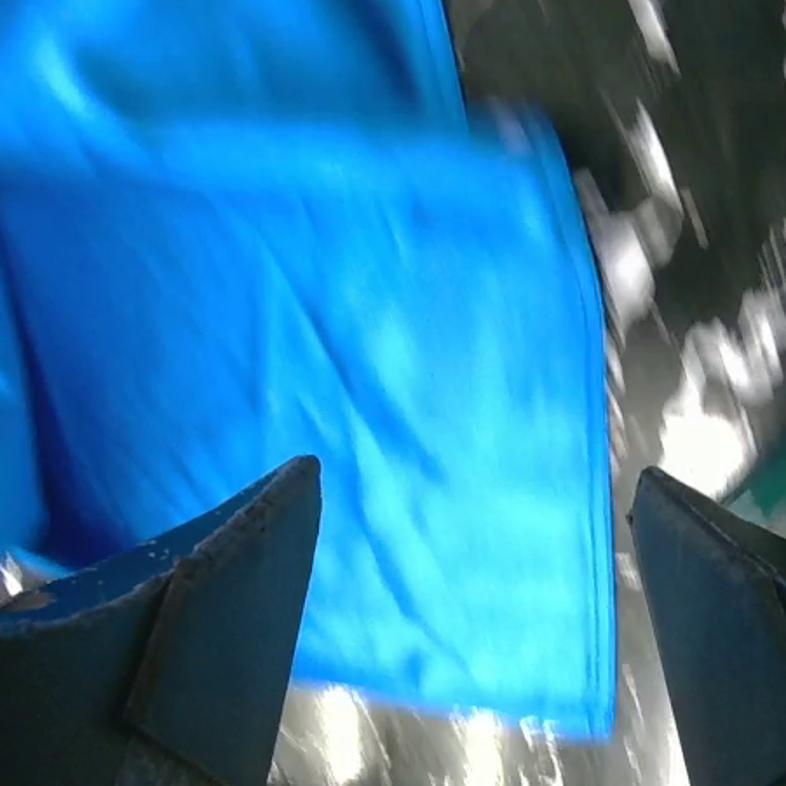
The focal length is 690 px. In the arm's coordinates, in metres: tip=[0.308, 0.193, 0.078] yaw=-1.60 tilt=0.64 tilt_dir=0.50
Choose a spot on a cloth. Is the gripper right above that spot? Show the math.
Cloth: pixel (272, 255)
Going straight down, the gripper lands at: (550, 386)
Offset right in the image ≈ -0.096 m
Offset up in the image ≈ 0.037 m
Image right, in the arm's axes = (cos(yaw), sin(yaw)) = (cos(-1.60), sin(-1.60)) = (-0.029, -1.000)
Image up, in the arm's axes = (-sin(yaw), cos(yaw)) = (1.000, -0.029)
Move = offset right · image right + offset up · image up = -0.096 · (-0.029, -1.000) + 0.037 · (1.000, -0.029) = (0.040, 0.095) m
Goal = tip + move = (0.308, 0.193) + (0.040, 0.095) = (0.348, 0.288) m
Length of the move = √(0.040² + 0.095²) = 0.103 m
Lined up (within 0.02 m)? 0.103 ≥ 0.02, so no
